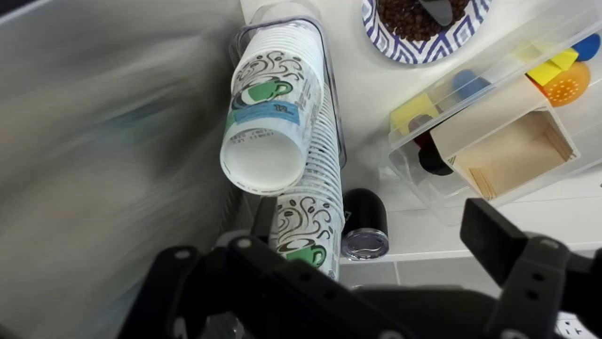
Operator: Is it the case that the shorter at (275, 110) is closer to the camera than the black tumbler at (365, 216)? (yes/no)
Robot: Yes
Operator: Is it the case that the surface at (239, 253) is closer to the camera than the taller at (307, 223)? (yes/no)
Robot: Yes
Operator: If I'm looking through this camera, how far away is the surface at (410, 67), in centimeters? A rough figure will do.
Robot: Somewhere near 49 centimeters.
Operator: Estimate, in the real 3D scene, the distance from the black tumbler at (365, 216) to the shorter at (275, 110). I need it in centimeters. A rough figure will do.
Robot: roughly 38 centimeters
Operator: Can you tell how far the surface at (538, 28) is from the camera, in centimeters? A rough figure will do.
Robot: The camera is 44 centimeters from the surface at (538, 28).
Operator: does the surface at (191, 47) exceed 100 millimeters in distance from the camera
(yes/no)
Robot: Yes
